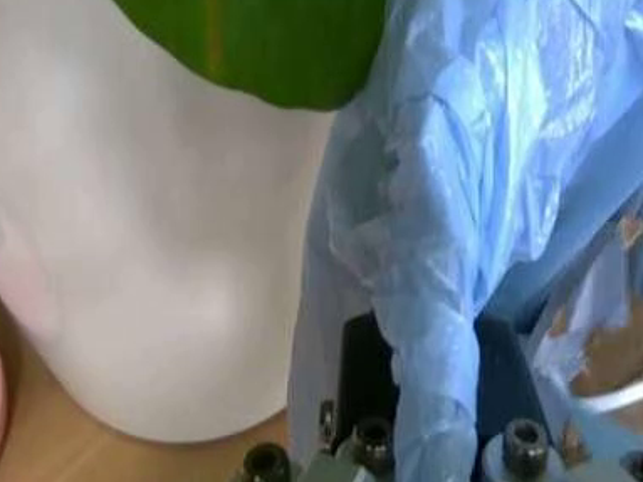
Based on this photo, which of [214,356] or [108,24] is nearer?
[108,24]

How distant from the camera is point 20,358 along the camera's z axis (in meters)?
0.54

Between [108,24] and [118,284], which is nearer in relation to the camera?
[108,24]

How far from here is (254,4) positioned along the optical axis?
135mm

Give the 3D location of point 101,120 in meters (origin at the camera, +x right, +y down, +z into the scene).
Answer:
(-0.100, -0.041, 0.264)

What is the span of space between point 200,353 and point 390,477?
12.98 inches

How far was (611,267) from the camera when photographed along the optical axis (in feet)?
0.63

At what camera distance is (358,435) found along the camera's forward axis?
0.310 feet

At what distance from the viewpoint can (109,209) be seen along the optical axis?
0.986 feet

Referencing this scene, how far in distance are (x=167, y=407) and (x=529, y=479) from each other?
40.7 centimetres

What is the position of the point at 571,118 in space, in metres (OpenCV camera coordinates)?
(0.058, -0.021, 0.123)

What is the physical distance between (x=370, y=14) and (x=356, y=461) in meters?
0.08

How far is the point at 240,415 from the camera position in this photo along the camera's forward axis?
478mm

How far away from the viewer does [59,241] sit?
12.77 inches

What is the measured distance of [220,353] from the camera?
1.346 feet

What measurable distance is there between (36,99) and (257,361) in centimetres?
22.6

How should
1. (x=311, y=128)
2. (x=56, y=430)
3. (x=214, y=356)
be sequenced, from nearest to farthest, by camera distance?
(x=311, y=128), (x=214, y=356), (x=56, y=430)

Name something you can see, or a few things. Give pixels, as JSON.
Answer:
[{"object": "blue bag", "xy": [437, 454]}]
